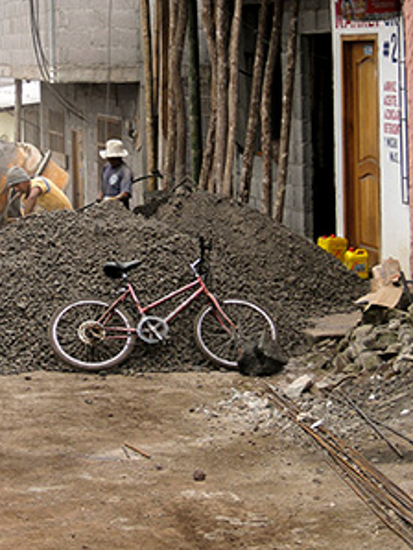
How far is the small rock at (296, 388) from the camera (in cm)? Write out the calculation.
Edge pixels: (284, 395), (313, 376)
Physical size ≈ 24.0 cm
Apparent size = sqrt((313 - 284)^2 + (395 - 376)^2) = 35 px
Focal length ≈ 1310 px
Distance from the camera = focal length * physical size / apparent size = 1310 * 24.0 / 35 = 898.3 cm
